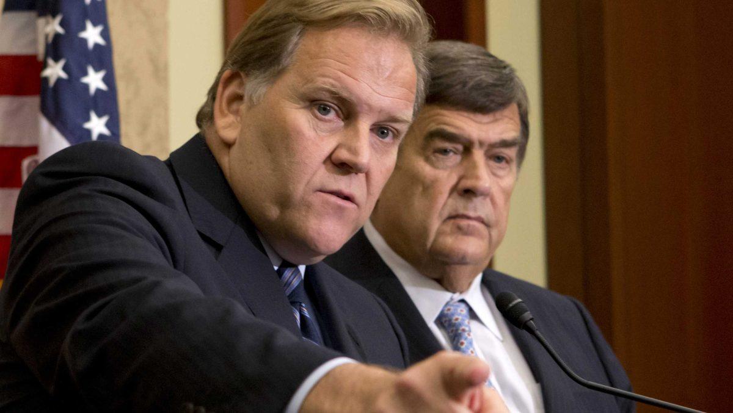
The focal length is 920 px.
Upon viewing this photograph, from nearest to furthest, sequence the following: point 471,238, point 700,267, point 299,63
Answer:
point 299,63 → point 471,238 → point 700,267

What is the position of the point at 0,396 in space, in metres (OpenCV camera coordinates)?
(-0.59, 0.31, 1.48)

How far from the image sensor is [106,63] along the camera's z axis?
293 centimetres

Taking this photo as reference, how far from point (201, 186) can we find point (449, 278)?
3.86 ft

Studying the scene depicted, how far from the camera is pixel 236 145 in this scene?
79.1 inches

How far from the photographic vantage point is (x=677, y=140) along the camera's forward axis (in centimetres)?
412

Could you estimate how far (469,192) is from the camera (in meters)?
2.97

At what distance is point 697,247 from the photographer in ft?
13.5

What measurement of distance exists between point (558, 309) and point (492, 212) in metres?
0.48

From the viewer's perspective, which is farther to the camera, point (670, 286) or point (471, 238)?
point (670, 286)

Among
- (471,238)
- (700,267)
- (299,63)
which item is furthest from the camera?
(700,267)

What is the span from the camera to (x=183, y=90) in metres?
3.33

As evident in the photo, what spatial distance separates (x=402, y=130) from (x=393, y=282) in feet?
2.87

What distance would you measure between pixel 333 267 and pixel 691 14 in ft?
7.44

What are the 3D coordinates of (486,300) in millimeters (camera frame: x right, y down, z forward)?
(398, 312, 3062)

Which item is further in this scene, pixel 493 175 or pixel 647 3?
pixel 647 3

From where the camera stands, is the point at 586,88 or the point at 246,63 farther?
the point at 586,88

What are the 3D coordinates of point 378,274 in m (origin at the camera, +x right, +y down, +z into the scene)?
(0.04, 0.21, 2.90)

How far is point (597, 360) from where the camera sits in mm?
3158

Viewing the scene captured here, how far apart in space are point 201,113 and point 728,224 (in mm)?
2757

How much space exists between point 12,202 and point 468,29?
7.21ft

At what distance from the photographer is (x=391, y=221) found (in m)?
2.98

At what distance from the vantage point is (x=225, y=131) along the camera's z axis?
6.70 ft
